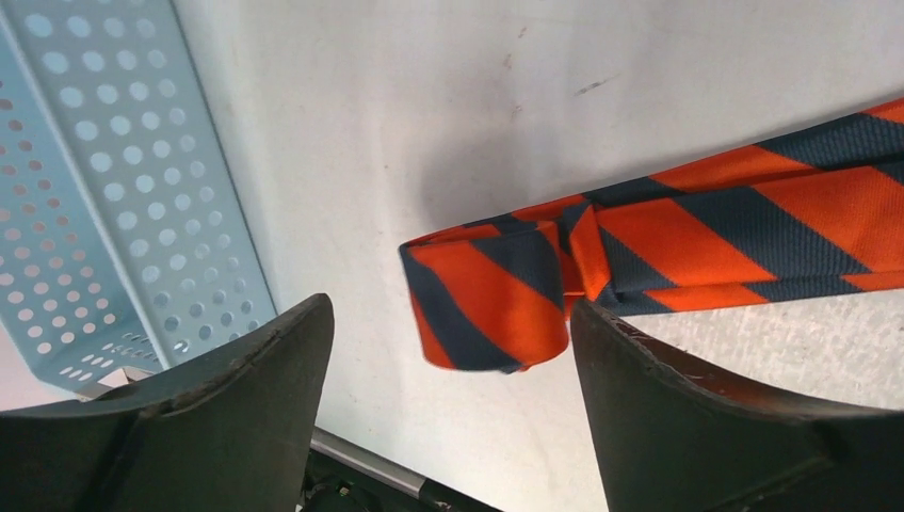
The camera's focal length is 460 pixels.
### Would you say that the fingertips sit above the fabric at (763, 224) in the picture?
no

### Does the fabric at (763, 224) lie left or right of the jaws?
right

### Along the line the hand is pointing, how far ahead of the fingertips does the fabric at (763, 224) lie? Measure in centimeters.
2.5

